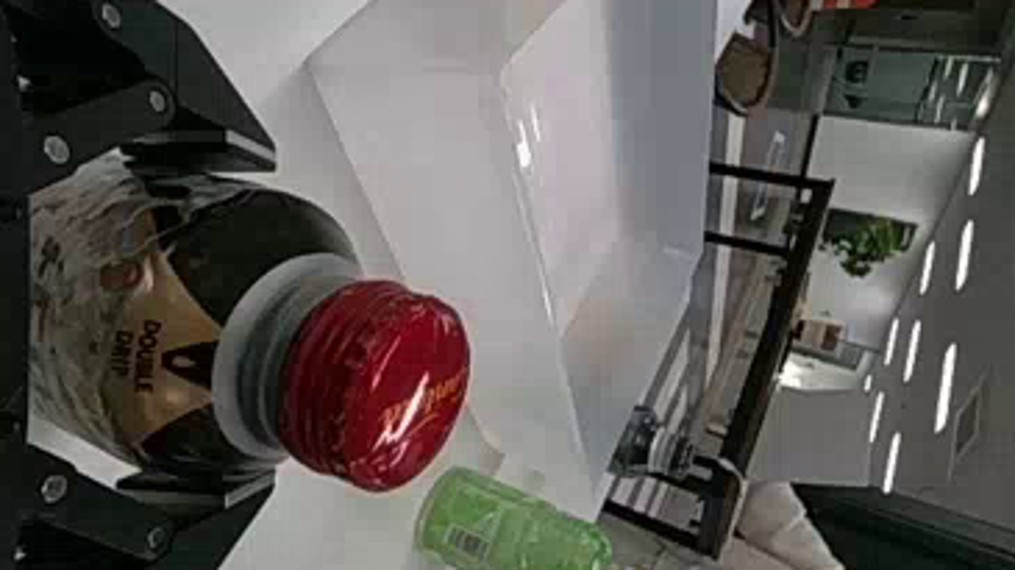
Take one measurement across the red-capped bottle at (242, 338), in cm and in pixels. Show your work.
Real size ≈ 6.3 cm
Endpoints: (219, 476), (268, 191)
Size in the image = √((268 − 219)² + (476 − 191)²) = 289 px
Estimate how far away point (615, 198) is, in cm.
56.4
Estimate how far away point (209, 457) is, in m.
0.123
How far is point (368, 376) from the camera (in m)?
0.109
